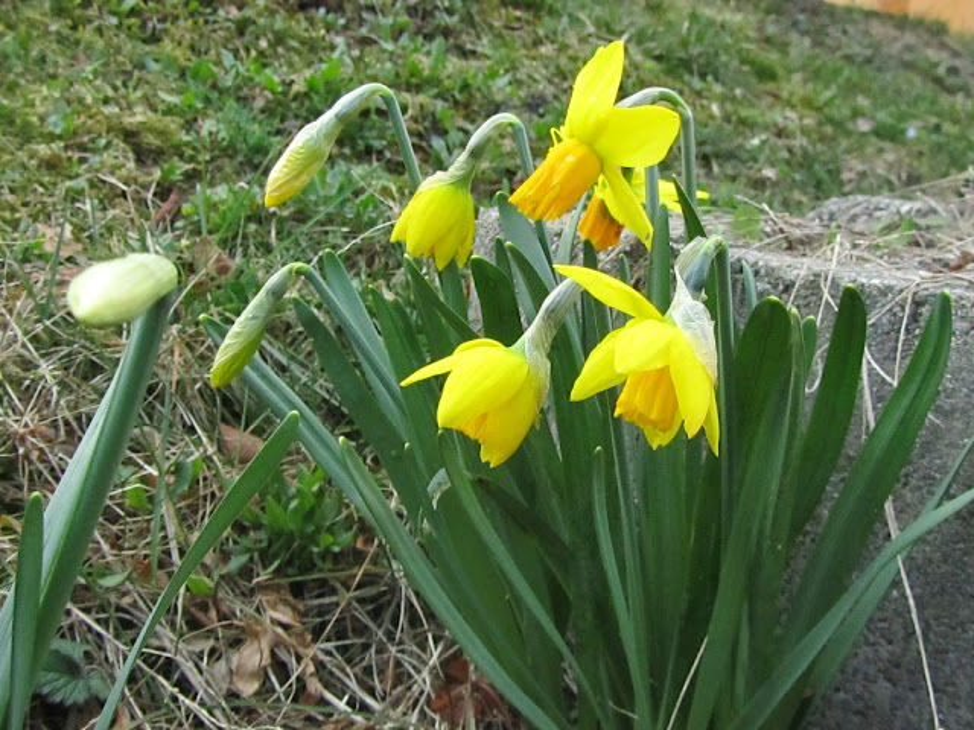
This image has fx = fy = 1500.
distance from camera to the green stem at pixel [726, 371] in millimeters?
467
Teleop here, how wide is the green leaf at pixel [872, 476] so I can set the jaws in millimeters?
15
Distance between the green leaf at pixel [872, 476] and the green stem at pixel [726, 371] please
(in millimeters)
64
